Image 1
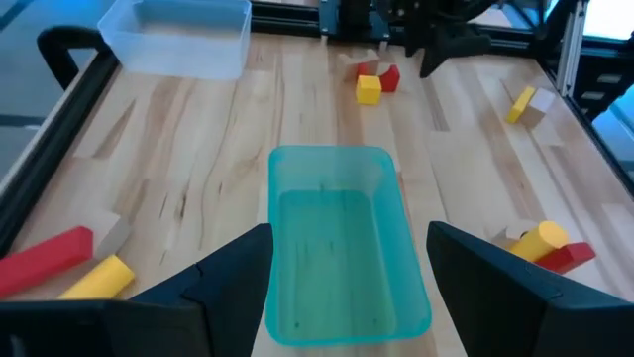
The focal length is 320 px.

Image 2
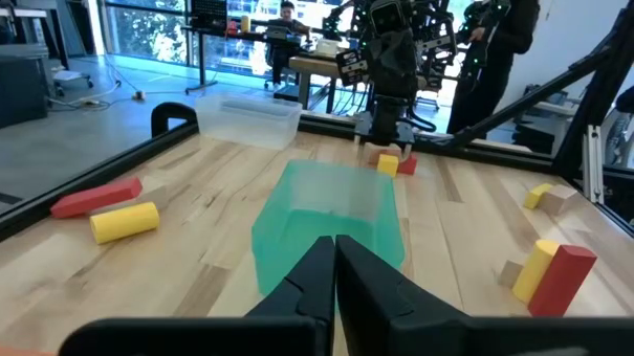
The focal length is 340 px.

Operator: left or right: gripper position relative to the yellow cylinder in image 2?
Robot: right
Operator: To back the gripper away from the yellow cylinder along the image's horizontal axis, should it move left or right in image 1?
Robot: left
